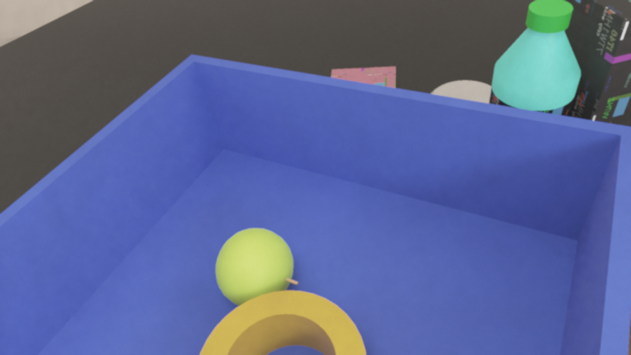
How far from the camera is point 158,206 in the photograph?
0.481 metres

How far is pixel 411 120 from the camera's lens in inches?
15.80

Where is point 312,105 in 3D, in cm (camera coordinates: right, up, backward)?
(-0.3, 6.8, -44.3)

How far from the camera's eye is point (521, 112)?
0.357 meters

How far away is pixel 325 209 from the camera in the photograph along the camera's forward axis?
470 millimetres

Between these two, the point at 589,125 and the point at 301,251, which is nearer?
the point at 589,125

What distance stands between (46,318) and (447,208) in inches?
14.36

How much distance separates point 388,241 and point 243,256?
0.141 metres

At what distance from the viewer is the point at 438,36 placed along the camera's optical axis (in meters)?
0.692

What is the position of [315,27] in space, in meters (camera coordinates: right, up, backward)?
(-0.001, 0.242, -0.762)

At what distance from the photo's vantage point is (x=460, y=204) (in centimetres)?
44.2

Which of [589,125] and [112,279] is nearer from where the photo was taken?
[589,125]

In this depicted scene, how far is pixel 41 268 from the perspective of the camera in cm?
37.8

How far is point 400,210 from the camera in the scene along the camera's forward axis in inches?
17.98

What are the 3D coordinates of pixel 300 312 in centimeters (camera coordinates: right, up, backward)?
(-1.1, -9.6, -33.7)

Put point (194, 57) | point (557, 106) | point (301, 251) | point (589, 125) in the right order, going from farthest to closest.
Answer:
point (194, 57) → point (301, 251) → point (557, 106) → point (589, 125)

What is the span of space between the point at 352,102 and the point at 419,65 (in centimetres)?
26.5

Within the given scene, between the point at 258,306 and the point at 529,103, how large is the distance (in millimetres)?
263

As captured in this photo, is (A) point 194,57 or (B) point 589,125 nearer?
(B) point 589,125

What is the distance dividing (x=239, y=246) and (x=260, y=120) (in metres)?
0.169

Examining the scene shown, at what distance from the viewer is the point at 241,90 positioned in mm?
475

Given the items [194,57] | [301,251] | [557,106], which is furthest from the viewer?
[194,57]

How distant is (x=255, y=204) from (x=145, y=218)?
109 millimetres
